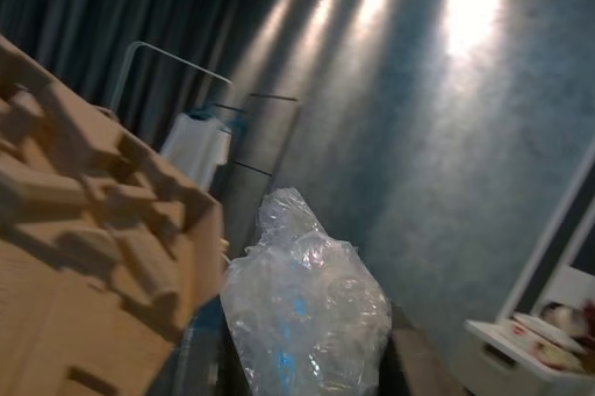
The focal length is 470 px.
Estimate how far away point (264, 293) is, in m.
0.082
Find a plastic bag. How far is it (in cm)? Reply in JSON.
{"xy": [306, 308], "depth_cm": 7.9}
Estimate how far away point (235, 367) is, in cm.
7.7
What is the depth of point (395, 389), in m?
0.070
